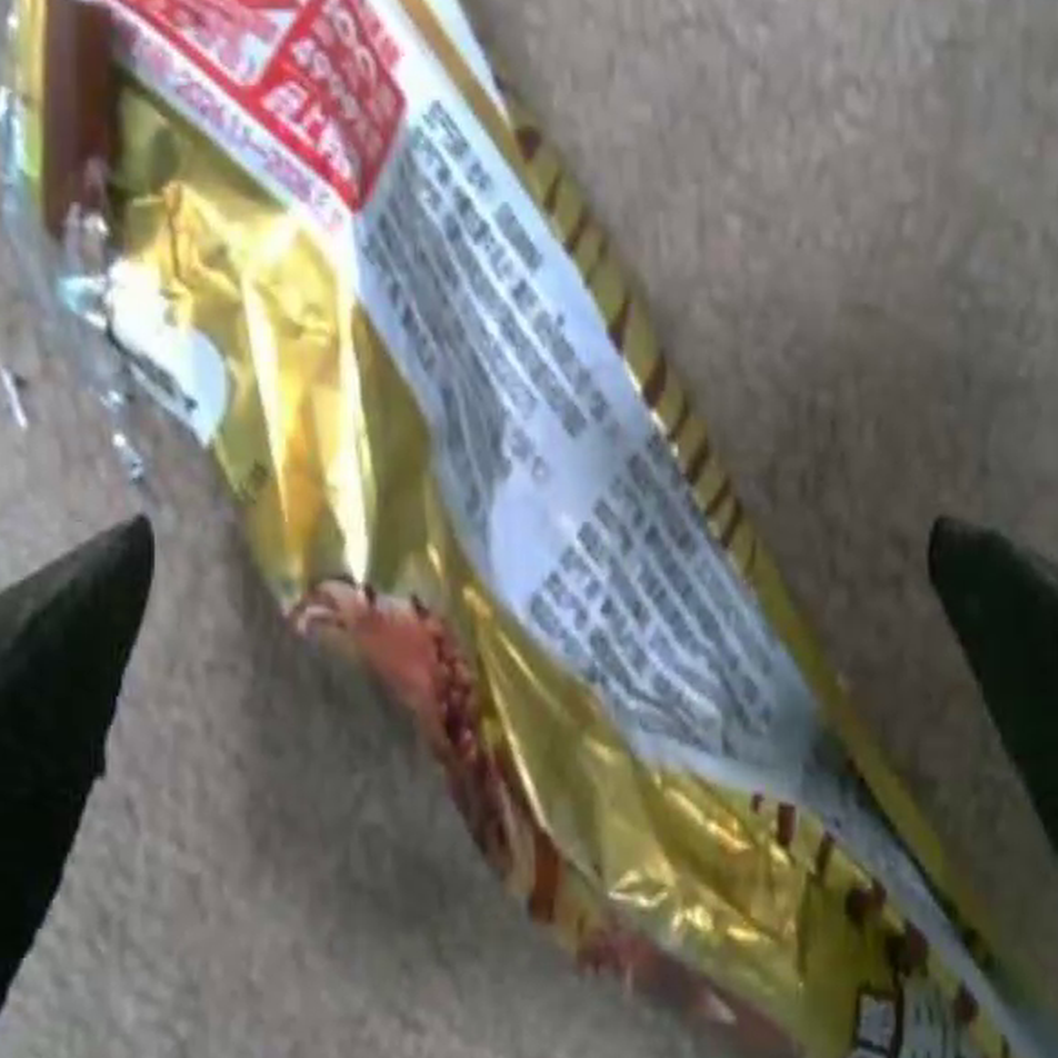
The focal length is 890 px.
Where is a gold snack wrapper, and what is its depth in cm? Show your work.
Location: (342, 260)
Edges: (333, 643), (700, 423)
Size in the image = √((700 - 333)² + (643 - 423)²) = 428 px
Physical size ≈ 5.2 cm
Depth = focal length · physical size / size in the image = 890 · 5.2 / 428 = 10.8 cm
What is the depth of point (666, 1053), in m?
0.136
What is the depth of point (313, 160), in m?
0.103
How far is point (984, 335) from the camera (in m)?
0.133
